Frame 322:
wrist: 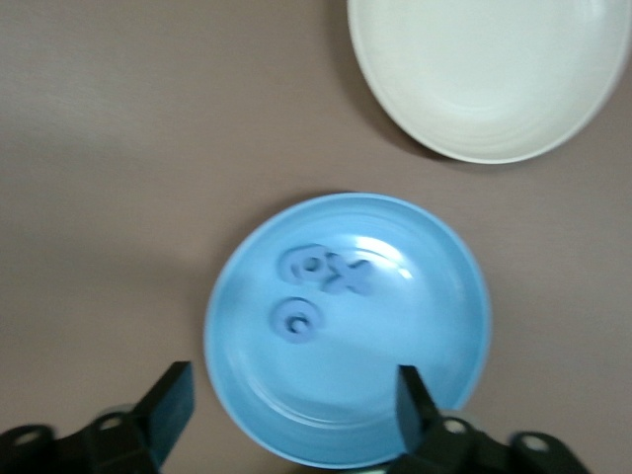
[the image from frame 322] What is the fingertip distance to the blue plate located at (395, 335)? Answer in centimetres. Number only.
14.2
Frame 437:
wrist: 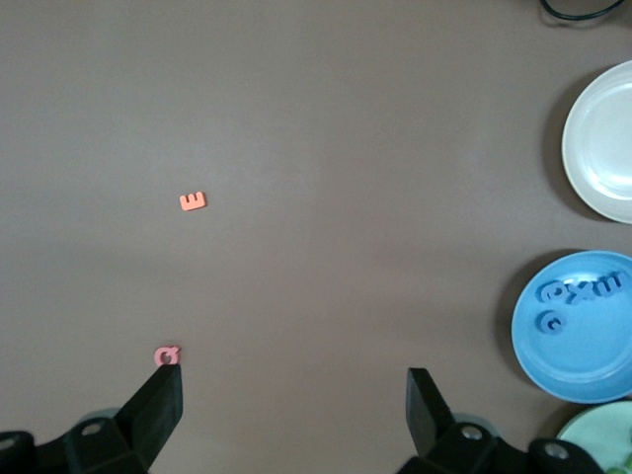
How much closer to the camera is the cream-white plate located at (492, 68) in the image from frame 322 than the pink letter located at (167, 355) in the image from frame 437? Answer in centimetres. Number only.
26.6
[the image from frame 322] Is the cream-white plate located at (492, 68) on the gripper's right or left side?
right
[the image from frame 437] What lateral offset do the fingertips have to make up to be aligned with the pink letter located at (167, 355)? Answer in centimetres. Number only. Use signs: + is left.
+20.5
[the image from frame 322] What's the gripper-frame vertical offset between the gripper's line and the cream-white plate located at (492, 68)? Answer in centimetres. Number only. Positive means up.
+17.6
